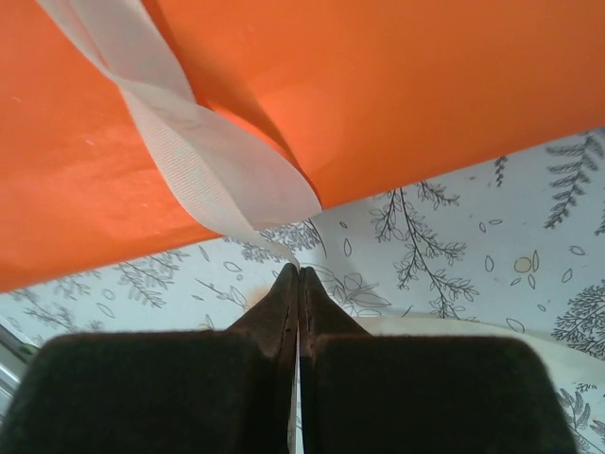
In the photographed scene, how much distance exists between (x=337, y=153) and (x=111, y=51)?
86 millimetres

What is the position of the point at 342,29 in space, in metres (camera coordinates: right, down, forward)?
(0.012, -0.063, 0.119)

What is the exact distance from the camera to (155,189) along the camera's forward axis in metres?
0.153

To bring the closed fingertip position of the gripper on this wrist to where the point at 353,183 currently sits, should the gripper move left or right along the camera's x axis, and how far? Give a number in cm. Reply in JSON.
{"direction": "right", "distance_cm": 2.1}

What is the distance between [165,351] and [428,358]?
24 mm

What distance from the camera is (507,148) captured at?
0.459 feet

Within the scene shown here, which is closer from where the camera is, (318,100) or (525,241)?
(318,100)

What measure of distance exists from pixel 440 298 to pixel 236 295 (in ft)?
0.324

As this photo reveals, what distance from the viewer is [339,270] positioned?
0.175m

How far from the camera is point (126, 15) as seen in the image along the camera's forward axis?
0.399ft

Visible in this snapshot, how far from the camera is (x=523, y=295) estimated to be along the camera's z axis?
16.7cm

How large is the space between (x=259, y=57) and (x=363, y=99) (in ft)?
0.126

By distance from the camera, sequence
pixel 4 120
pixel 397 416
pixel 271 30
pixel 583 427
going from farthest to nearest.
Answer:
1. pixel 583 427
2. pixel 4 120
3. pixel 271 30
4. pixel 397 416

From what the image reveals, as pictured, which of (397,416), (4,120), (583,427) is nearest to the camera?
(397,416)

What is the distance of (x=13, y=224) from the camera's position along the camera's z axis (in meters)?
0.168

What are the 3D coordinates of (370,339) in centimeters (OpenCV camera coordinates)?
(0.6, 1.1, 3.5)

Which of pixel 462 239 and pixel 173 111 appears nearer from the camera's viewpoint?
pixel 173 111

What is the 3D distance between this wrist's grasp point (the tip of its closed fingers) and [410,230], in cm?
5.3

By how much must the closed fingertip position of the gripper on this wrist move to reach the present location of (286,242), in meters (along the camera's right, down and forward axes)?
(-0.006, -0.011, 0.024)

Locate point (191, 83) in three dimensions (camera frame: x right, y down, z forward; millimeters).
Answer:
(-40, -51, 132)

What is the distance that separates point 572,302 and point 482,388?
171 millimetres

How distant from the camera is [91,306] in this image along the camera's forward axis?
20.4 cm

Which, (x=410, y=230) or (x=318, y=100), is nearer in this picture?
(x=318, y=100)

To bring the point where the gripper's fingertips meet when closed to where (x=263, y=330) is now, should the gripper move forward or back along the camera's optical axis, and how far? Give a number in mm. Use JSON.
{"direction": "back", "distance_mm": 67}

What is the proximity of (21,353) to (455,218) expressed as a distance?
0.262 meters

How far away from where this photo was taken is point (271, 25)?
0.396 ft

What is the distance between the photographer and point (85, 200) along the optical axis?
15.8 cm
